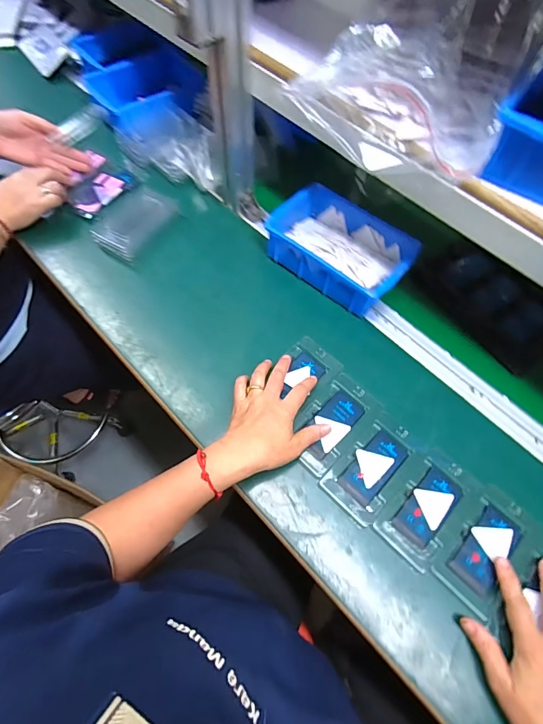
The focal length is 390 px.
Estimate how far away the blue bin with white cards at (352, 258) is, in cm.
58.7
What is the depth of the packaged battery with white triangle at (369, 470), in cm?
46.8
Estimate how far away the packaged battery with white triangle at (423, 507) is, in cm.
44.7
